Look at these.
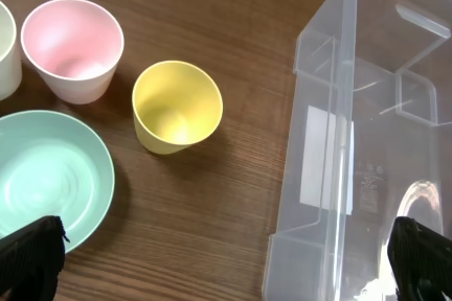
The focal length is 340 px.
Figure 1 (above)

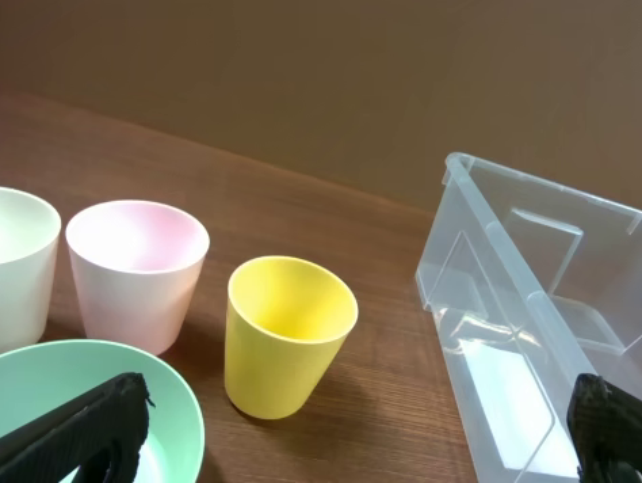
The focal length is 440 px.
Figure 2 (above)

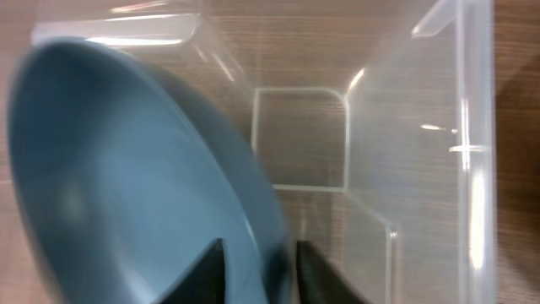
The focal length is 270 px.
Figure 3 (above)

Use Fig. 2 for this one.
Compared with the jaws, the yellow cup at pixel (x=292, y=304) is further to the left in the image.
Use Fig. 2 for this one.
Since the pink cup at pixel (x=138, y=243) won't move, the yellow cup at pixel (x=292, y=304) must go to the left in the image to meet it.
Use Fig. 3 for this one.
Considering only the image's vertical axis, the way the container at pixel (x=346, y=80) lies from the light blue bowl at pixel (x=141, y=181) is up.
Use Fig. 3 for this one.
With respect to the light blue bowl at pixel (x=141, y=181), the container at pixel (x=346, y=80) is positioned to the right in the frame.
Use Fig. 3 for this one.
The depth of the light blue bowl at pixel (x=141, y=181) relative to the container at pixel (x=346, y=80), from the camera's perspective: closer.
